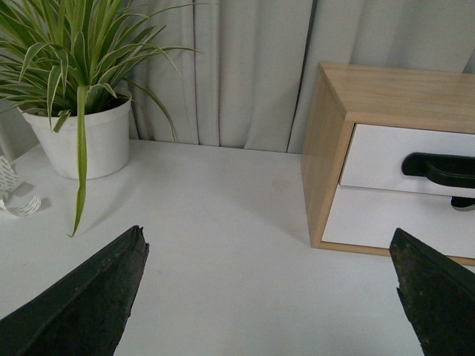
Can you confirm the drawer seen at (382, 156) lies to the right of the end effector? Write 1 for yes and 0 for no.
1
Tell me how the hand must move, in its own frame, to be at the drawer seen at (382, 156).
right by 6.2 inches, down by 2.9 inches, forward by 9.0 inches
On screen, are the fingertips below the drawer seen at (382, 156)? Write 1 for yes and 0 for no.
1
